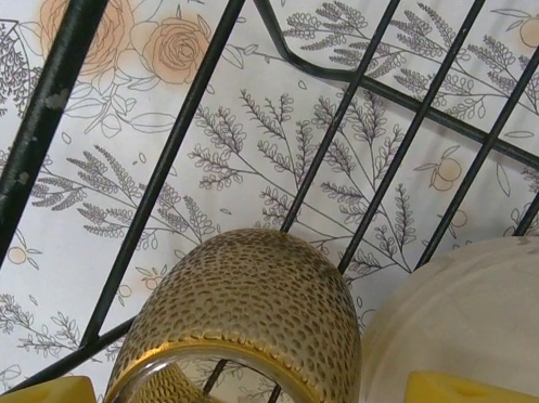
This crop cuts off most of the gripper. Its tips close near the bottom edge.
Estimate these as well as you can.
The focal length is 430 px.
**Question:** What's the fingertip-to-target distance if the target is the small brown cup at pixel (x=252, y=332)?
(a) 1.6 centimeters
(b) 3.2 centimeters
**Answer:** (a)

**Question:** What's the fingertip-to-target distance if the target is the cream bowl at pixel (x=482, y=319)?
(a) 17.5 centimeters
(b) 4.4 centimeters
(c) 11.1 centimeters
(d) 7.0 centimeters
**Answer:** (d)

